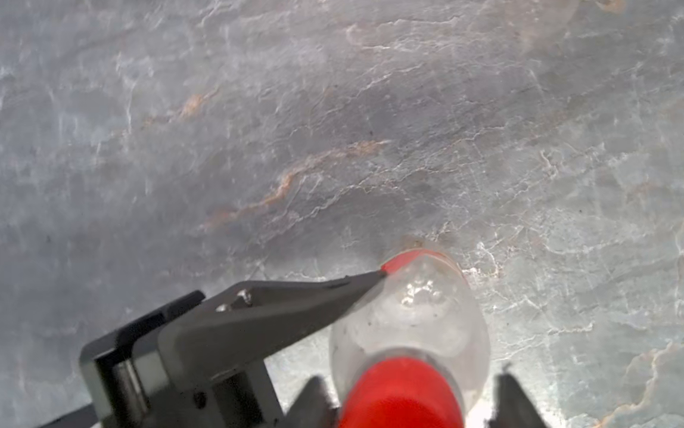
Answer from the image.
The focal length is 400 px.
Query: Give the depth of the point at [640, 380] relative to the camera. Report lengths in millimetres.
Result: roughly 283 millimetres
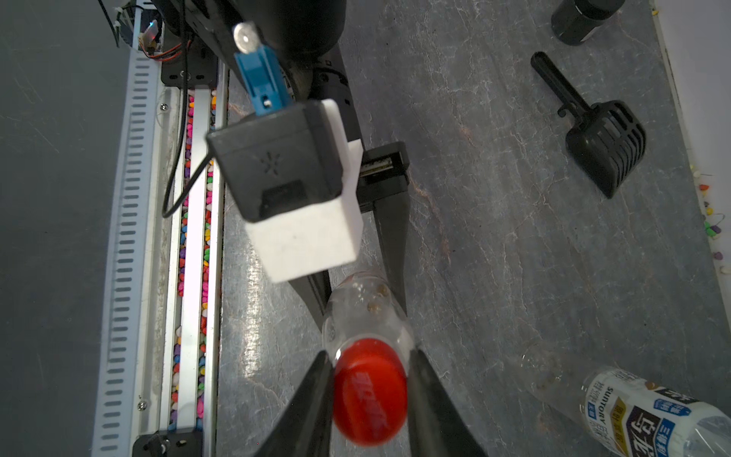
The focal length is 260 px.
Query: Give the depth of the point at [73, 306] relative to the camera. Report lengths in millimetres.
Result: roughly 310 millimetres
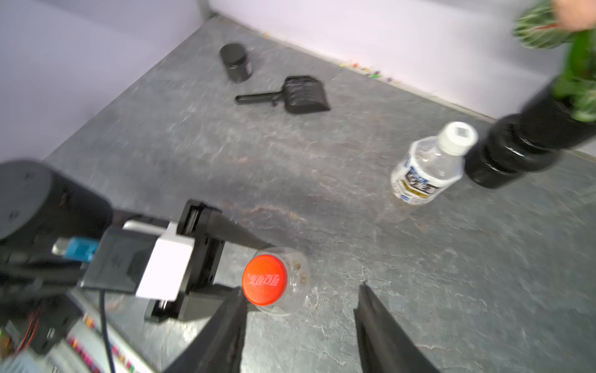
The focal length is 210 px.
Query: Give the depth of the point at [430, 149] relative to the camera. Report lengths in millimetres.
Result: roughly 248 millimetres
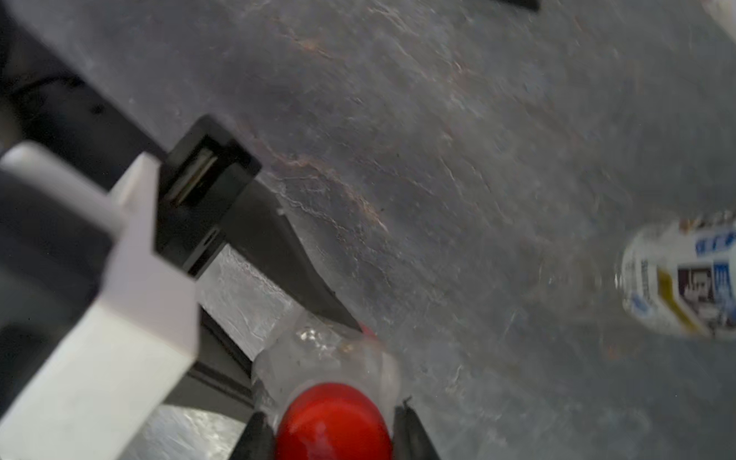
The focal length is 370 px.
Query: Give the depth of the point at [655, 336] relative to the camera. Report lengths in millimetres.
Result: roughly 363 millimetres
